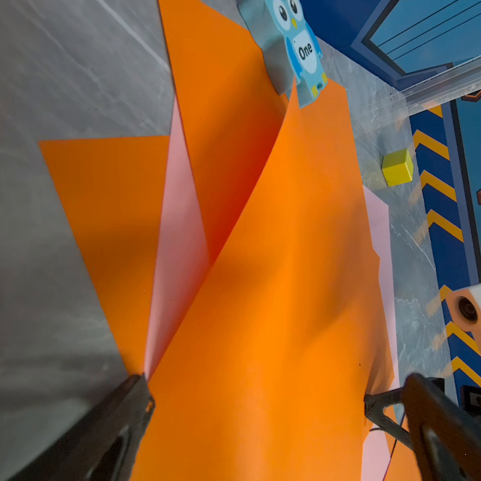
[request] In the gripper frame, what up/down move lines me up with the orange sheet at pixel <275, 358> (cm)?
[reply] down: 3.6 cm
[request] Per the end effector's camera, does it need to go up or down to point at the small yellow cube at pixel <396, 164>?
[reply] up
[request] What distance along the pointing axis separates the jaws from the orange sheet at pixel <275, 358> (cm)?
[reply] 4.3 cm
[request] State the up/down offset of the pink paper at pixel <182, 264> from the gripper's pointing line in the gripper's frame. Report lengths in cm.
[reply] up: 2.5 cm
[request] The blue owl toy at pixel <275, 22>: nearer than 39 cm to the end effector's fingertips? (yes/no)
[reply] yes
